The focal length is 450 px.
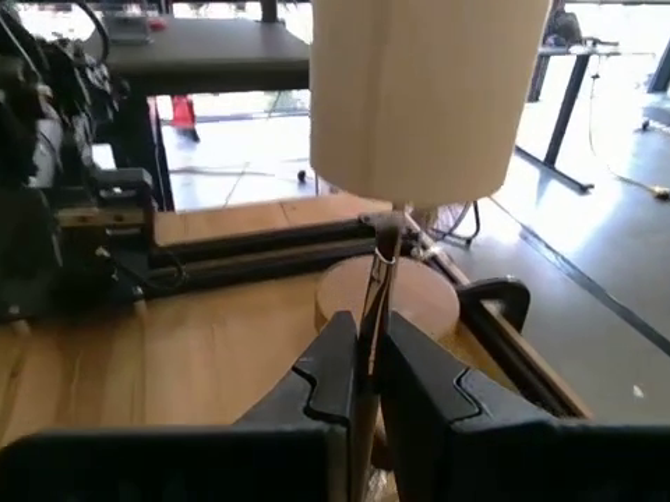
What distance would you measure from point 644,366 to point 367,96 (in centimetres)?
183.1

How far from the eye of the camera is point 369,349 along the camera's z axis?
0.098 metres

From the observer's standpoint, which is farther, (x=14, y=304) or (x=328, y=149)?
(x=14, y=304)

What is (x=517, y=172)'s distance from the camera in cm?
313.4

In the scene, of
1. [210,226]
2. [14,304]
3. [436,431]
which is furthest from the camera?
[210,226]

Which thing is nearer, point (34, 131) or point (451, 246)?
point (34, 131)

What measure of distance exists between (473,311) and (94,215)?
1.147 feet

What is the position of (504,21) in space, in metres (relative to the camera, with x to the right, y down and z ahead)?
(0.094, -0.128, 0.252)

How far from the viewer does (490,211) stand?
2608 millimetres

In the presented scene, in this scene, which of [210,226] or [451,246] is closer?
[210,226]

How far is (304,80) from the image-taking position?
846mm

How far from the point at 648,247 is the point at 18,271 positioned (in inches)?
108.90

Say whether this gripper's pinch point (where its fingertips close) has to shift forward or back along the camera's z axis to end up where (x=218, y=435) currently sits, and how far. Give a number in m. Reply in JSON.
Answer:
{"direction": "back", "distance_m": 0.075}

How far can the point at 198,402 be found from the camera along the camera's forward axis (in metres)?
0.365

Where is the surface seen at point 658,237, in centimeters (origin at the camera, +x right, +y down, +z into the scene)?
(173.1, -7.2, 243.8)

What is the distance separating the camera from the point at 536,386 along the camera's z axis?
1.254 ft

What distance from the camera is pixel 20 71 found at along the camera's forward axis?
238mm

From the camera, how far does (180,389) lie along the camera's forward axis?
0.374m

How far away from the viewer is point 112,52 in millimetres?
796

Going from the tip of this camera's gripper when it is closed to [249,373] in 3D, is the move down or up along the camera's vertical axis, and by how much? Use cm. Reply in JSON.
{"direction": "down", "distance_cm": 8.8}

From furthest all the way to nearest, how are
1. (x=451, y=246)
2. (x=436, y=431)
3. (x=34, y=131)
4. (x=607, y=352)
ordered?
(x=451, y=246), (x=607, y=352), (x=34, y=131), (x=436, y=431)

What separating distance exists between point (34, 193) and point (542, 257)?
7.600 feet

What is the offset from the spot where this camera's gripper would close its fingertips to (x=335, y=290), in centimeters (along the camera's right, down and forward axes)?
(-0.8, 2.0, 33.2)

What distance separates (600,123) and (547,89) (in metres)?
0.573

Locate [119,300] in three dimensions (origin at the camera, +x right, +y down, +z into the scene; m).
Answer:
(-0.212, 0.049, 0.441)

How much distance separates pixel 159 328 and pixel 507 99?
35.6 centimetres

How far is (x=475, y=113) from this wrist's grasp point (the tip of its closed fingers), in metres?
0.210
